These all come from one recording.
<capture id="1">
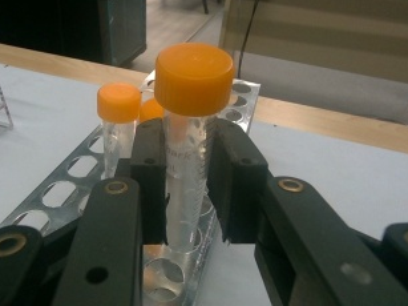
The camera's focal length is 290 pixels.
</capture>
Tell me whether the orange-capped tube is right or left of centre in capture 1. Left
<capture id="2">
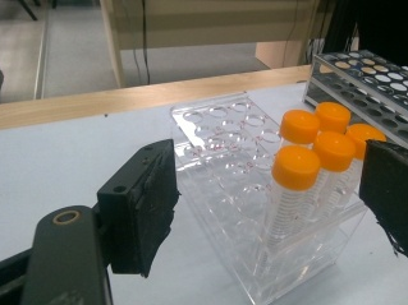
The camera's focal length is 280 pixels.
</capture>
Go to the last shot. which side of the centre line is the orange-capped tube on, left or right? Right
